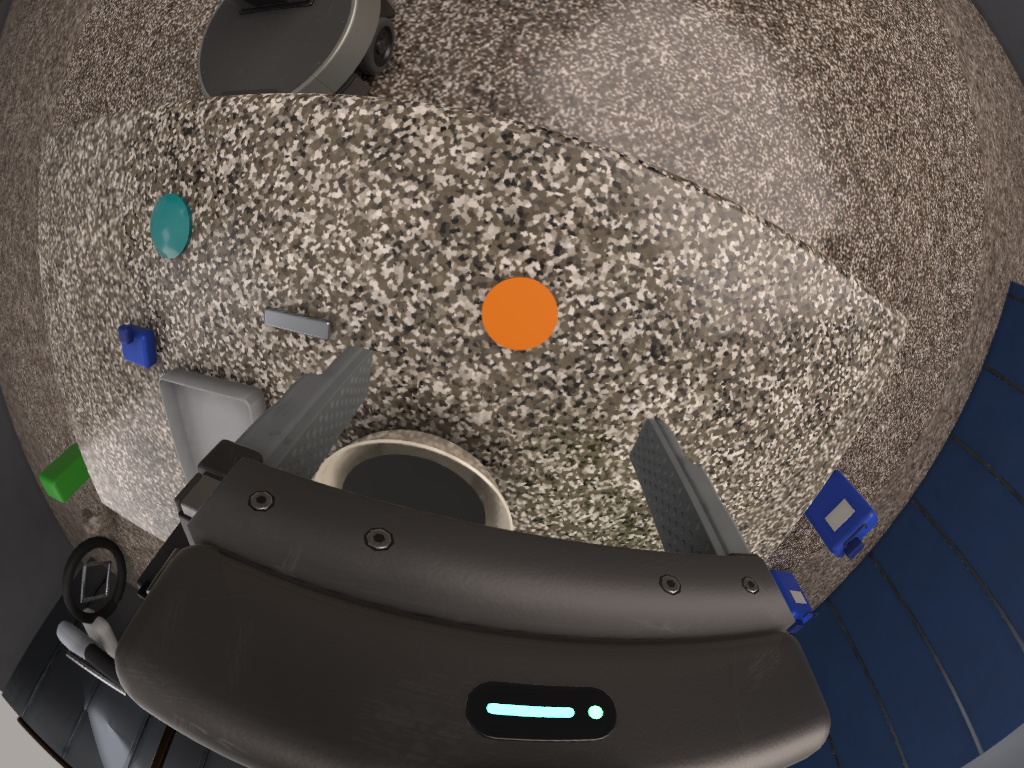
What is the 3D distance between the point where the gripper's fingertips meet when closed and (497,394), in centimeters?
18.9

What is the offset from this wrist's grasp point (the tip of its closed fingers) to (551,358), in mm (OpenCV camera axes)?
(34, -30, 174)

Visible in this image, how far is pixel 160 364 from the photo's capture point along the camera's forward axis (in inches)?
12.97

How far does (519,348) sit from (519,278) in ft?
0.189

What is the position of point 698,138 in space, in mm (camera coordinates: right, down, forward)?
(531, -699, 882)

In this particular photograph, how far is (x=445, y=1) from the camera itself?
28.05 inches

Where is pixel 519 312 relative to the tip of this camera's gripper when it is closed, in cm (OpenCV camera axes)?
(0.7, -6.5, 15.3)

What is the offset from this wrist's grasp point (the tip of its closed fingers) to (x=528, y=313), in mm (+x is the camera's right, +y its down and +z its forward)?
(14, -64, 153)

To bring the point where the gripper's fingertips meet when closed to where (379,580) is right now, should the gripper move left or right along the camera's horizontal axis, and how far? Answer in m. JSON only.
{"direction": "left", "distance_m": 0.017}

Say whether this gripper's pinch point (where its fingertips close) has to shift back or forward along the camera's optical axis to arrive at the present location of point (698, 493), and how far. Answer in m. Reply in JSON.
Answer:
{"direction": "back", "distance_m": 0.041}

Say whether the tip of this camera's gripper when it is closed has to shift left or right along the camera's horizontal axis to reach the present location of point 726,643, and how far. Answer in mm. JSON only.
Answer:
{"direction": "right", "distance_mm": 37}

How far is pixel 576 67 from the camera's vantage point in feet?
2.660

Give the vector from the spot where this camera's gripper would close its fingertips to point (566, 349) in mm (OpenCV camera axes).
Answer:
(46, -37, 170)

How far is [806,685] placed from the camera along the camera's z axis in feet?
0.130

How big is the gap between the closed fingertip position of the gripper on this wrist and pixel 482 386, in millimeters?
187

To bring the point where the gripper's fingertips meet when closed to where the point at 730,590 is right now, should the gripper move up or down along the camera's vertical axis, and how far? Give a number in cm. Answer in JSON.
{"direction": "down", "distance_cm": 3.1}

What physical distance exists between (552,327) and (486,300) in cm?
5.7

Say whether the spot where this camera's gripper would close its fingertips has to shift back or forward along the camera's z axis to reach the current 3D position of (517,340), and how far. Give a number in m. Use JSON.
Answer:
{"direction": "forward", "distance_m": 0.163}

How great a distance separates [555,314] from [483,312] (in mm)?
57

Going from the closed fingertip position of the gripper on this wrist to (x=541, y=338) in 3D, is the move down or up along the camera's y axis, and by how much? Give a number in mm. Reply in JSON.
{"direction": "up", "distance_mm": 45}
